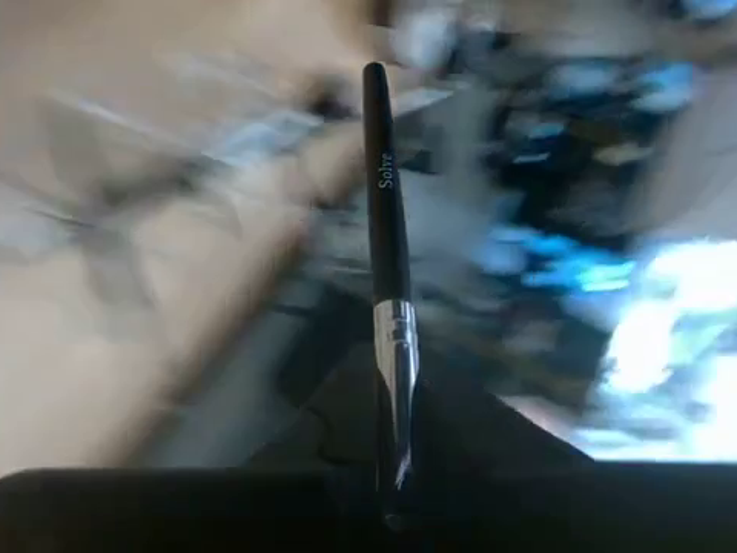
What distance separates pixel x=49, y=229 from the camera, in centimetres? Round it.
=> It's roughly 23 centimetres from the lens.
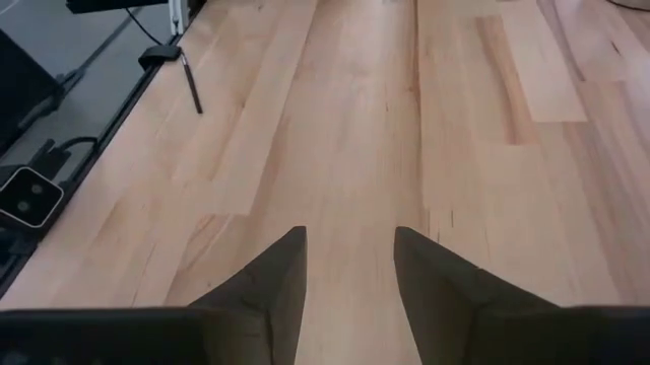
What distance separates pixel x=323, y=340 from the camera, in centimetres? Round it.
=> It's roughly 21 centimetres from the lens.
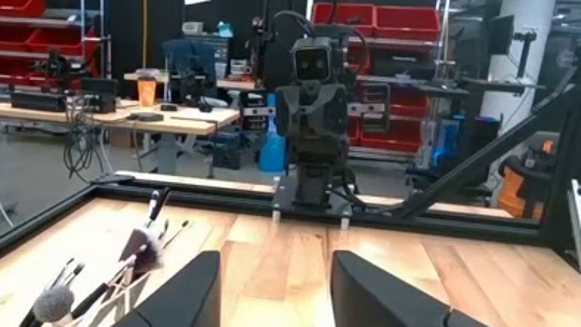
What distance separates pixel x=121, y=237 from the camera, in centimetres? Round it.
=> It's roughly 63 centimetres from the lens.
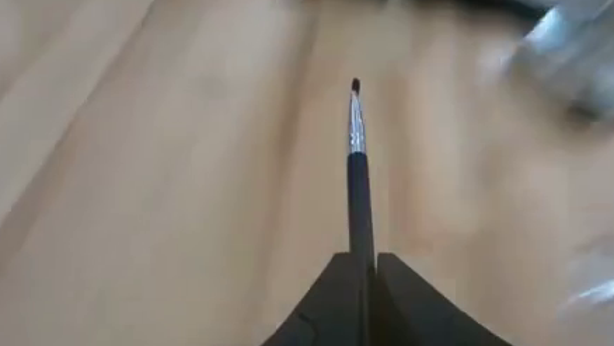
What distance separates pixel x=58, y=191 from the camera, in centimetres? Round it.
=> It's roughly 24 centimetres from the lens.
